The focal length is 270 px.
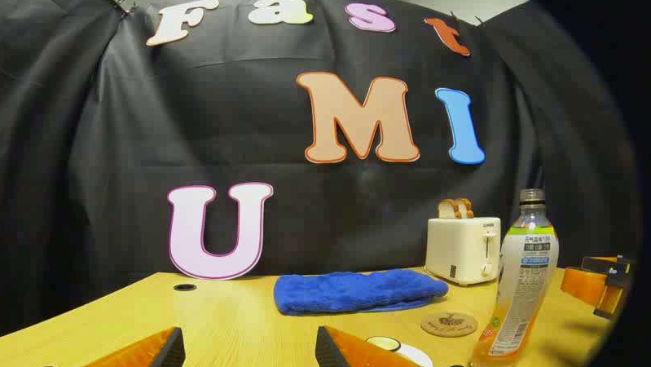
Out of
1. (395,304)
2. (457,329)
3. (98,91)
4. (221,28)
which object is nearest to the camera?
(457,329)

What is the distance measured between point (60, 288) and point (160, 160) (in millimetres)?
502

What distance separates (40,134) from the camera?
32.9 cm

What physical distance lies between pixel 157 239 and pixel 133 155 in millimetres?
285

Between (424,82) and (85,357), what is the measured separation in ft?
3.670

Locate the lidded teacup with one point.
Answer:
(385,345)

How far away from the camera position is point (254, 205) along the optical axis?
657mm

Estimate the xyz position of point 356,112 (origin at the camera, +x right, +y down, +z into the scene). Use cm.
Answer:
(10.2, -24.0, 75.6)

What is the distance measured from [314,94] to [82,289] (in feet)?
3.012

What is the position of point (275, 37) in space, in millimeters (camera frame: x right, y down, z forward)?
(-127, -585, 778)

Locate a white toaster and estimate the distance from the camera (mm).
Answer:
(464,249), 487 mm

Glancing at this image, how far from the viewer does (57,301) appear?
0.316m

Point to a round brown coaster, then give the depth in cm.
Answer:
(448, 324), 28.7 cm

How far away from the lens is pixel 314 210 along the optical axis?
2.277 ft

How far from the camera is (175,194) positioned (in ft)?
2.014

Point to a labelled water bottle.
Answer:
(516,285)

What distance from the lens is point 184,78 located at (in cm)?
67.9

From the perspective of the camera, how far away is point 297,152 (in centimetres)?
71.1

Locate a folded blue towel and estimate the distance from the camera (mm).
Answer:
(357,290), 424 mm

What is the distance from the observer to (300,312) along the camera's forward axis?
0.357 m

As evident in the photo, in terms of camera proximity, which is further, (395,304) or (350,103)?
(350,103)
